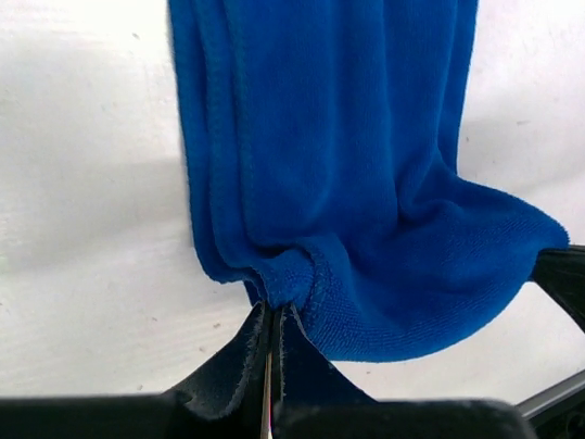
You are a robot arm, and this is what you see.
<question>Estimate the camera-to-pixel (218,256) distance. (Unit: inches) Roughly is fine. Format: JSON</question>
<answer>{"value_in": 8}</answer>
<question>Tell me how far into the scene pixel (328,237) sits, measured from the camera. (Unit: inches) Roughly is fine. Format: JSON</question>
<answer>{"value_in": 8}</answer>
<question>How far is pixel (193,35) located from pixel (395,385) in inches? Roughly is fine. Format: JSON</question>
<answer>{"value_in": 10}</answer>
